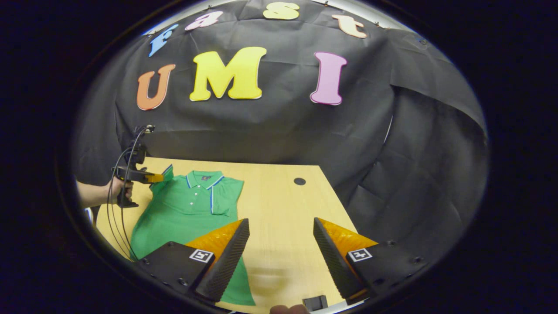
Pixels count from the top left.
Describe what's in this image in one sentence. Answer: A fisheye wrist view of a green polo shirt lying on a light wooden table, with gripper fingers in front, another gripper at the left, and colorful letters on a black cloth backdrop.
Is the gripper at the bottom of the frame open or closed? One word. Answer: Open
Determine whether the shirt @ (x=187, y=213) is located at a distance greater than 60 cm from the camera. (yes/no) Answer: no
